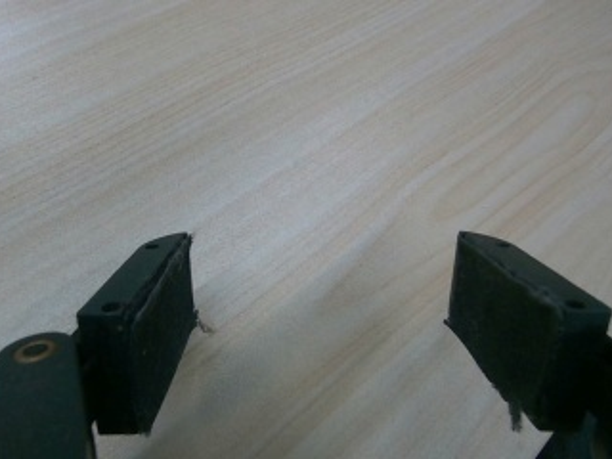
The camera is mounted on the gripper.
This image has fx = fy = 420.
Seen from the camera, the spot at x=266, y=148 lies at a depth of 0.141 m.
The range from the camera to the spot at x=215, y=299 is 0.117 m.
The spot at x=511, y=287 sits 0.077 m from the camera.
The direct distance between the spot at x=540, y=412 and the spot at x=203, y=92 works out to 0.133 m.
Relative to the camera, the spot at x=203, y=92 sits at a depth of 0.146 m.
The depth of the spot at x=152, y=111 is 0.138 m.
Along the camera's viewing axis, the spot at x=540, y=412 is 0.072 m out.
